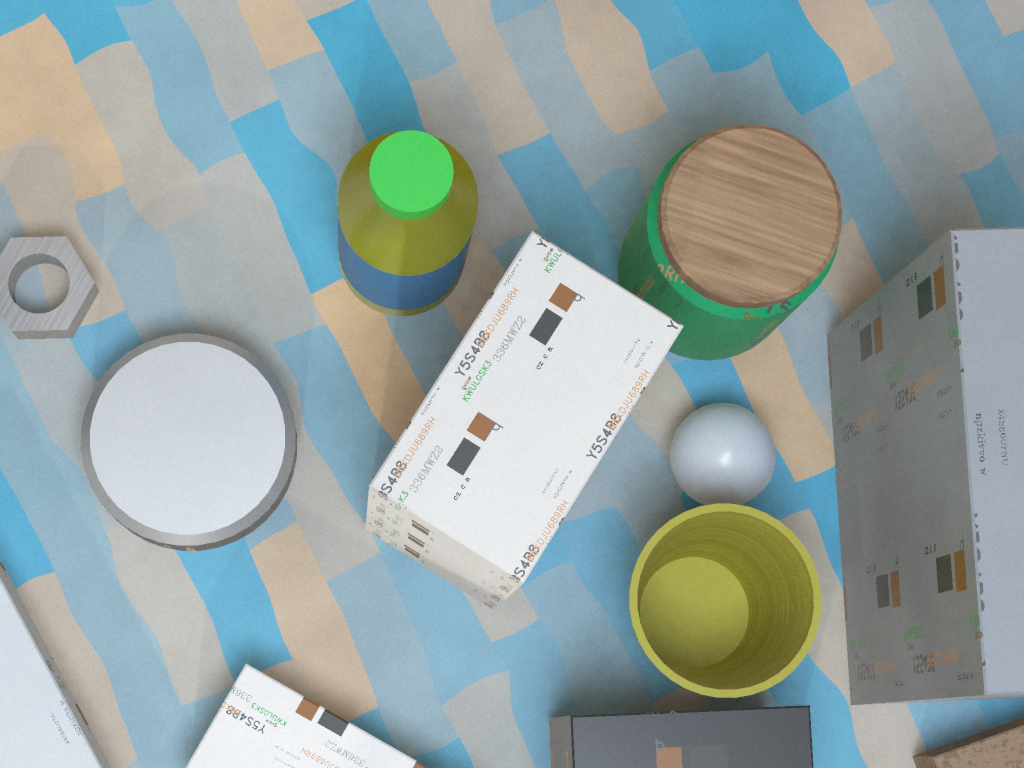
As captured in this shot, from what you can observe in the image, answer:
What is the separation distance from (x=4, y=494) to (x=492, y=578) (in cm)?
23.0

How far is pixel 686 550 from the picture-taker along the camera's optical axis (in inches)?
38.47

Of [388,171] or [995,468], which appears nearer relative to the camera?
[995,468]

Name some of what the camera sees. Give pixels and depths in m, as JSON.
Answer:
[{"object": "box", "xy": [517, 422], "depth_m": 0.827}, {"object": "cup", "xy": [725, 600], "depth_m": 0.991}]

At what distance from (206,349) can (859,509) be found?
0.268 m

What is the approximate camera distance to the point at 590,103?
102.2 cm

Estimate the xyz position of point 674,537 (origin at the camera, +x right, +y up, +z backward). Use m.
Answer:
(0.063, -0.059, -0.935)

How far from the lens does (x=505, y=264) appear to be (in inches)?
39.73

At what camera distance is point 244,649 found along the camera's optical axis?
978mm

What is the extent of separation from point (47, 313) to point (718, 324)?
0.889 feet

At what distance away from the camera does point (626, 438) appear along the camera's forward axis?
1.002m

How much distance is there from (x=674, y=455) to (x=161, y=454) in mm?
205

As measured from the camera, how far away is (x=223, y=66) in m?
1.013

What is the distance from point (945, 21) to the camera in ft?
3.406

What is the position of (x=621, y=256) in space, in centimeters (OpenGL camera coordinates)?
(4.5, 5.3, -99.6)

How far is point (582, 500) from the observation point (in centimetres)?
99.7

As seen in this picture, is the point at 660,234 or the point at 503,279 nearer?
the point at 503,279

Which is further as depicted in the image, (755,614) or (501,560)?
(755,614)
